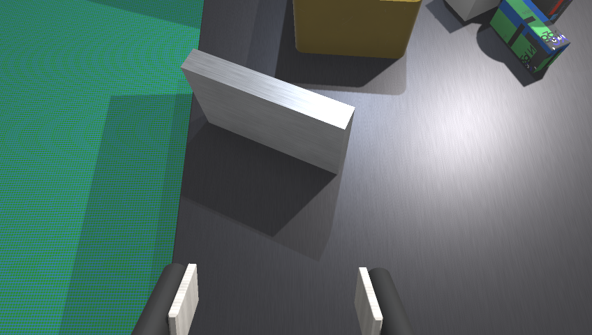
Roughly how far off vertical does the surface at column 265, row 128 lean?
0°
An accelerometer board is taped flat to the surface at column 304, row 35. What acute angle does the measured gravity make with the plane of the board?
0°
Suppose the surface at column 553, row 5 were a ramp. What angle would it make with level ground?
90°
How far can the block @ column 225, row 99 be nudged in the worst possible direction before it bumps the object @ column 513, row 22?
26 cm
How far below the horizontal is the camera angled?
67°
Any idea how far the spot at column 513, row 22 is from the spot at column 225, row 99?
36 cm
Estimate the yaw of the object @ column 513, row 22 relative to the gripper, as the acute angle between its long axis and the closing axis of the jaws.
65°
